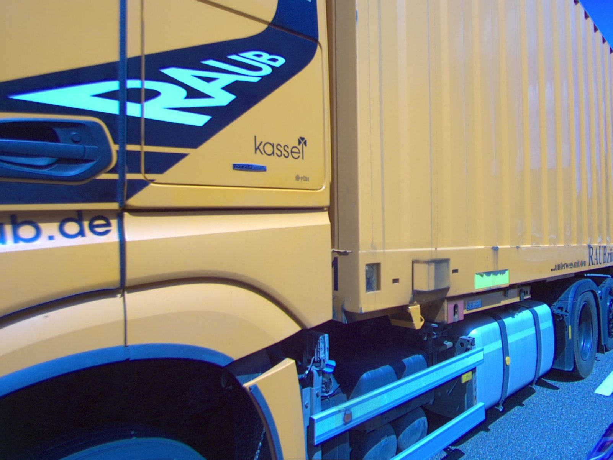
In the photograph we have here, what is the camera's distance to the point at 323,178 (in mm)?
1980

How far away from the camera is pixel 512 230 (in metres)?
2.69

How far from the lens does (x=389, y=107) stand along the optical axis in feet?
5.35

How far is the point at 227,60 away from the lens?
47.4 inches

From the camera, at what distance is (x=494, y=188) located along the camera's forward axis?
250 centimetres

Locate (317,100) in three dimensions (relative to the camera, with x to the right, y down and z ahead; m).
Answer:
(0.05, -0.52, 1.58)

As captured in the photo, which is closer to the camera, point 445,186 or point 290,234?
point 445,186

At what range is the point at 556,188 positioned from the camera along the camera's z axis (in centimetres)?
325

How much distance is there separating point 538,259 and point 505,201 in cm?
67

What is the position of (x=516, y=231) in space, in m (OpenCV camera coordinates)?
(1.53, 0.01, 2.69)

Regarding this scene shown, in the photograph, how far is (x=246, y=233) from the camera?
1724 mm

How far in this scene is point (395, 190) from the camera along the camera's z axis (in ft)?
6.97

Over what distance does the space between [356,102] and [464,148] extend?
93 cm

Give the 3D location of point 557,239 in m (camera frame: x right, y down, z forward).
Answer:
(2.22, 0.08, 3.25)

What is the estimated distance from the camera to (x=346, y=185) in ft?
6.73

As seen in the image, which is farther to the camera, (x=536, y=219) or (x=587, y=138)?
(x=587, y=138)

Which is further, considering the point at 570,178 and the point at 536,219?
the point at 570,178

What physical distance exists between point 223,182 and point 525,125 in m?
2.60

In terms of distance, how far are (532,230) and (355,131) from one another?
6.57 feet

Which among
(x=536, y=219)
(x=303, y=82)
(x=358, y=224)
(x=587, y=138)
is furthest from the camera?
(x=587, y=138)

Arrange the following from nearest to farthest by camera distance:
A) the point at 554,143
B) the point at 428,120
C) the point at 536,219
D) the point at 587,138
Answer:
the point at 428,120 → the point at 536,219 → the point at 554,143 → the point at 587,138

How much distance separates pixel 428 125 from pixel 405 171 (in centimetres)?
55

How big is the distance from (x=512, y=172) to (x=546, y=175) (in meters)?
0.72
